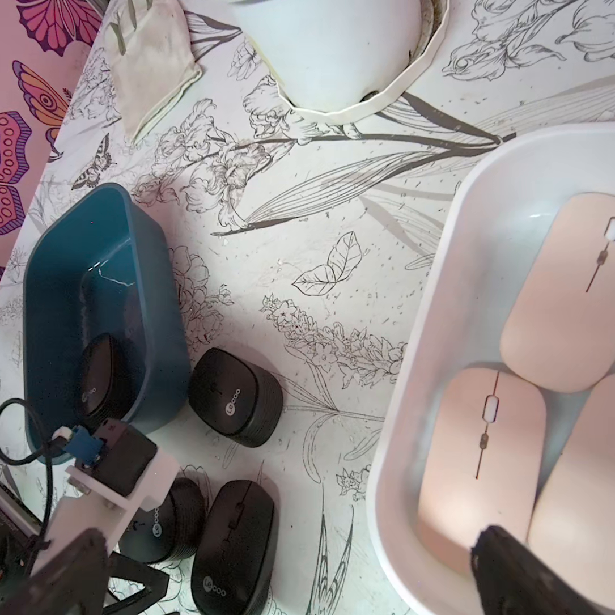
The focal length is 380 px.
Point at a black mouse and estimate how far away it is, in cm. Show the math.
Location: (237, 548)
Endpoints: (197, 549), (272, 564)
Size in the image = √((272 - 197)² + (564 - 549)²) = 76 px
Real size ≈ 5.7 cm
Distance from the camera = focal length · real size / size in the image = 380 · 5.7 / 76 = 28.5 cm
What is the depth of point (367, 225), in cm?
31.8
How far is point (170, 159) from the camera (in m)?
0.464
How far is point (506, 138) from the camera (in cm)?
28.1
